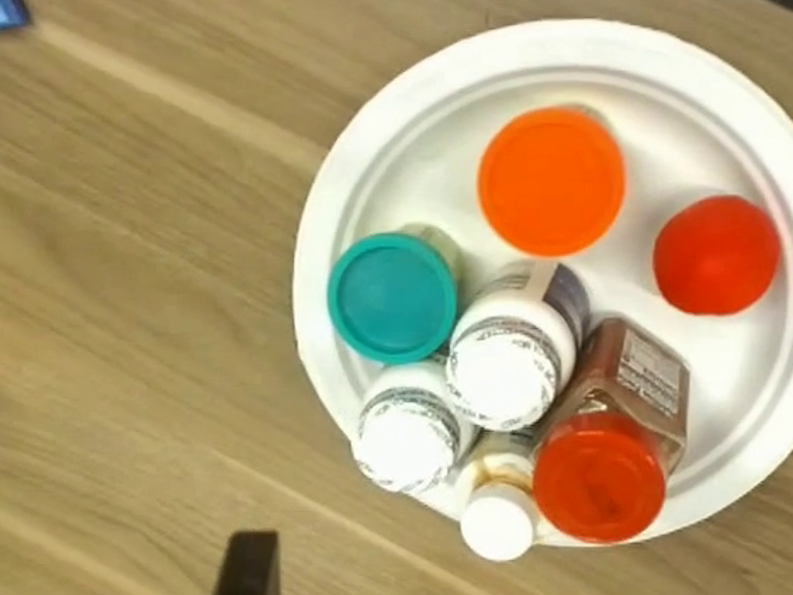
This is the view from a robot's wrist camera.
Suppose a bug flipped the camera feed horizontally. Would the orange lid at pixel (550, 168) then show up to the left or right of the teal lid at pixel (394, 297)? left
If the camera image were flipped horizontally, on which side of the orange lid at pixel (550, 168) would the teal lid at pixel (394, 297) appear, right or left? right
With y measured downward from the top of the image, whose center has the lower y number, the orange lid at pixel (550, 168) or the teal lid at pixel (394, 297)? the orange lid
Would nudging the camera rightward bring the white plate at pixel (706, 132) closer to the middle of the view? yes
